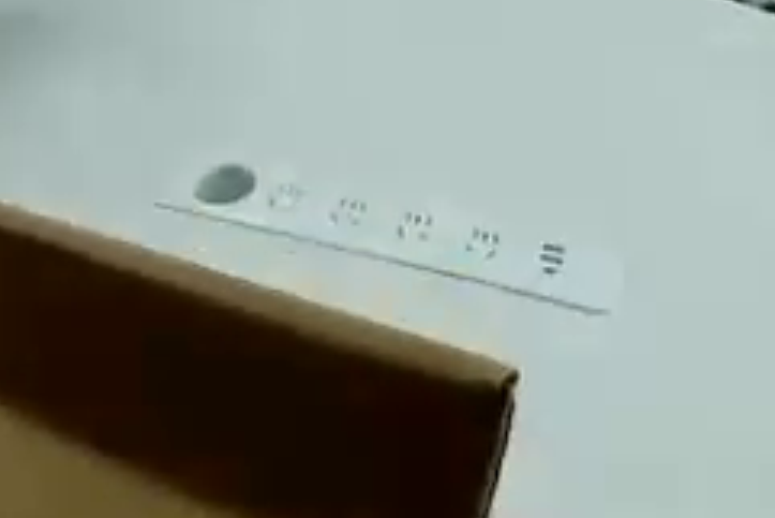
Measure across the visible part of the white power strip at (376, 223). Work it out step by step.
Physical size ≈ 27.5 cm
Endpoints: (200, 180), (619, 284)
Apparent size = √((619 − 200)² + (284 − 180)²) = 432 px
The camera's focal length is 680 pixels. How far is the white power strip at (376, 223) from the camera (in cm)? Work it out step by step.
Distance from the camera = focal length × physical size ÷ apparent size = 680 × 27.5 ÷ 432 = 43.3 cm
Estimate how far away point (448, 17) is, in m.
0.615
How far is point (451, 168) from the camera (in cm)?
45.0
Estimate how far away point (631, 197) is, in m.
0.443
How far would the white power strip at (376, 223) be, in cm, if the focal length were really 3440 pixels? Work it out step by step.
Distance from the camera = focal length × physical size ÷ apparent size = 3440 × 27.5 ÷ 432 = 219.0 cm
